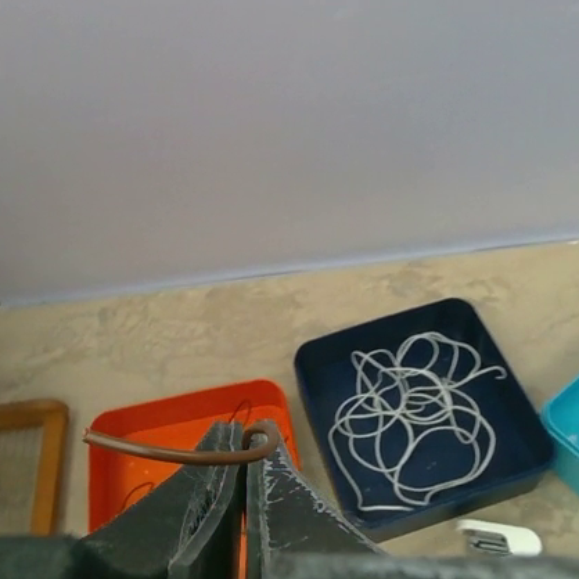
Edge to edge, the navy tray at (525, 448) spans 19.1 centimeters.
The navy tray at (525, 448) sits 54.3 centimeters from the camera.
